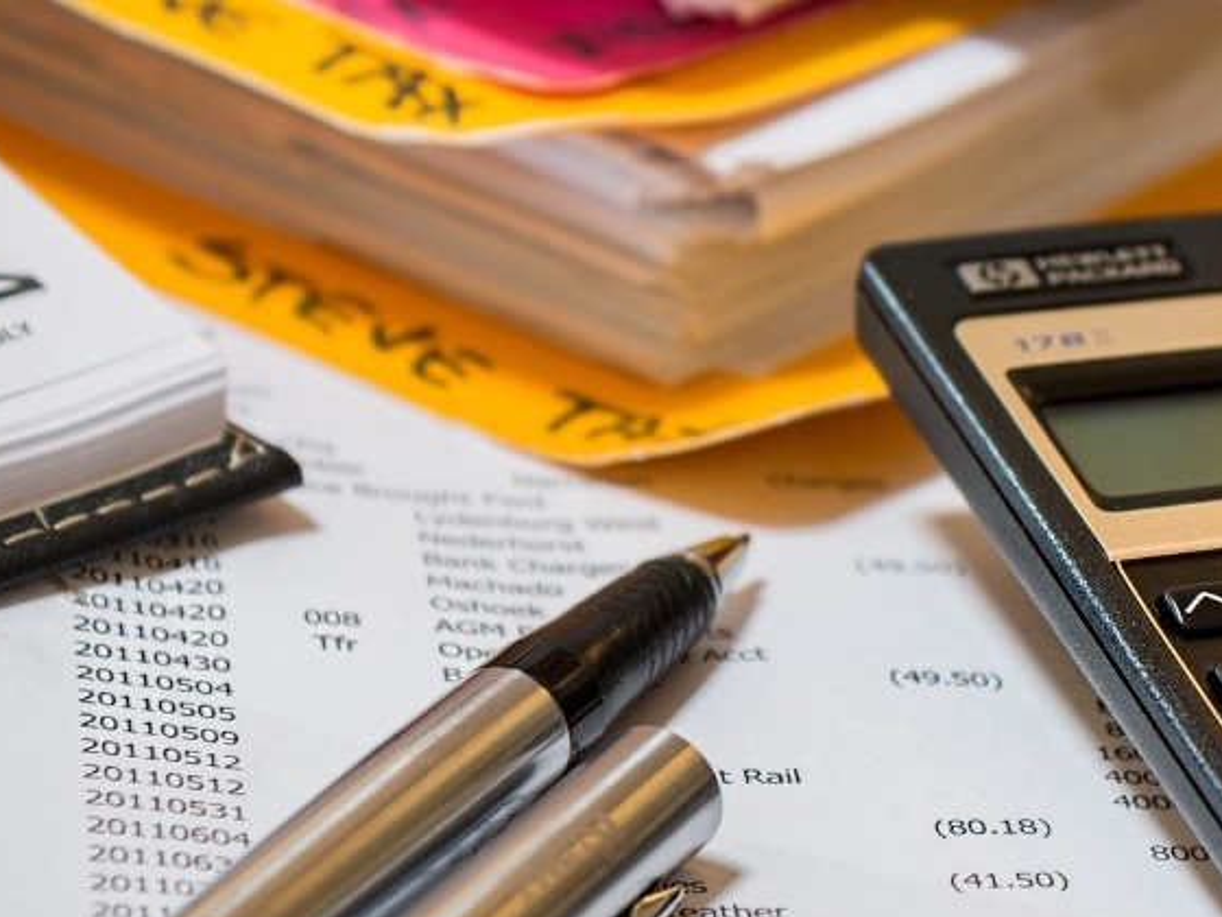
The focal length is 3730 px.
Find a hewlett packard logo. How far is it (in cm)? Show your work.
Location: (1072, 269)
Endpoints: (959, 278), (1183, 258)
Size in the image = sqrt((1183 - 959)^2 + (278 - 258)^2) = 225 px
Real size ≈ 2.4 cm
Depth = focal length * real size / size in the image = 3730 * 2.4 / 225 = 39.8 cm
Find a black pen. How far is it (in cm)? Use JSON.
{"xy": [391, 822], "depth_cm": 33.6}
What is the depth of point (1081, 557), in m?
0.37
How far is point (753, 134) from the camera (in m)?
0.41
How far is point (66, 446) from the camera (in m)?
0.37
